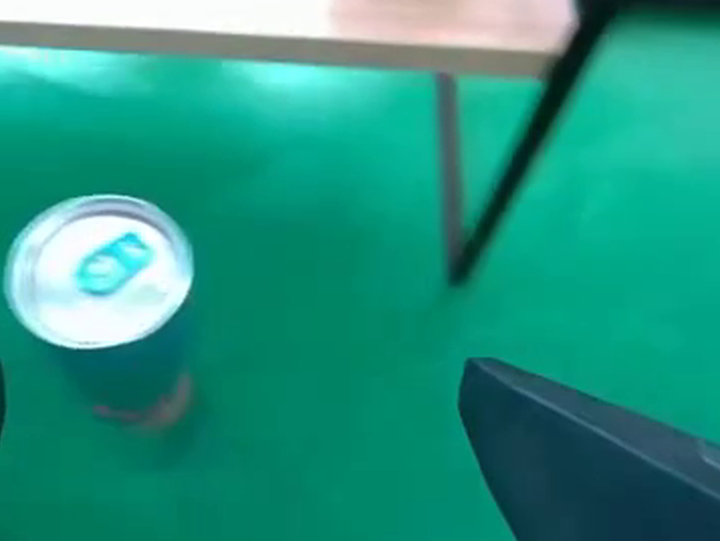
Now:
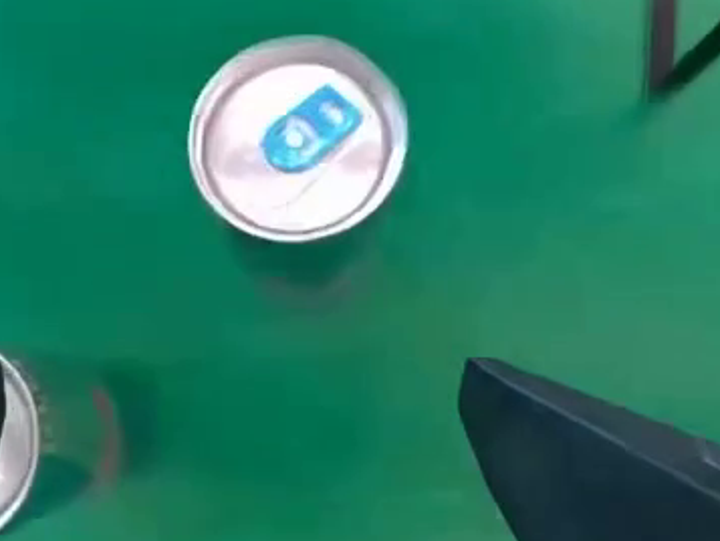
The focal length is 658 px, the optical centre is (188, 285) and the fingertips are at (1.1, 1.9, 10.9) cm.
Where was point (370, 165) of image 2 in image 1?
[164, 291]
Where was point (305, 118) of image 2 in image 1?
[113, 254]
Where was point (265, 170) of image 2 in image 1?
[77, 293]
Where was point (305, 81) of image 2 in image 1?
[113, 228]
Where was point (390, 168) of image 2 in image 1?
[178, 294]
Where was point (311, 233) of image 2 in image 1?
[110, 345]
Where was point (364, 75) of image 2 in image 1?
[160, 225]
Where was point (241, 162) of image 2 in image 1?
[56, 287]
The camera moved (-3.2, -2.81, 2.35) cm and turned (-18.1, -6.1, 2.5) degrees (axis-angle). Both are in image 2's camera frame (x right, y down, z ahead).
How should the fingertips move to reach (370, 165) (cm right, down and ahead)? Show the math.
In image 1: (164, 291)
Lens distortion: small
Without the rotation = (164, 291) rotated by (18.1, 6.1, -2.5) degrees = (231, 76)
Parallax in x = 231 - 370 = -139 px
Pixels from centre = 231 - 188 = 43 px
Depth = (focal length * move right - pixels from centre * move ahead) / parallax = (658 * (-3.2) - 43 * 2.35) / (-139) = (-2105.6 - 101.05) / (-139) = -2206.65 / (-139) = 15.9 cm
Right of the camera = (x - centre x) * depth / focal length = (370 - 188) * 15.9 / 658 = 4.4 cm
Down from the camera = (y - centre y) * depth / focal length = (165 - 285) * 15.9 / 658 = -2.9 cm
From the fingertips = (right, down, depth) - fingertips = (4.4, -2.9, 15.9) - (1.1, 1.9, 10.9) = (3.3, -4.8, 5.0) cm
Between the fingers? no
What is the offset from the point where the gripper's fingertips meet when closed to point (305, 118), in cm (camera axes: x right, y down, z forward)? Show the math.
In image 1: (113, 254)
Lens distortion: small
Without the rotation = (113, 254) rotated by (18.1, 6.1, -2.5) degrees = (175, 38)
Parallax in x = 175 - 305 = -130 px
Pixels from centre = 175 - 188 = -13 px
Depth = (focal length * move right - pixels from centre * move ahead) / parallax = (658 * (-3.2) - (-13) * 2.35) / (-130) = (-2105.6 - (-30.55)) / (-130) = -2075.05 / (-130) = 16.0 cm
Right of the camera = (x - centre x) * depth / focal length = (305 - 188) * 16.0 / 658 = 2.8 cm
Down from the camera = (y - centre y) * depth / focal length = (118 - 285) * 16.0 / 658 = -4.1 cm
From the fingertips = (right, down, depth) - fingertips = (2.8, -4.1, 16.0) - (1.1, 1.9, 10.9) = (1.7, -6.0, 5.1) cm
Between the fingers? no
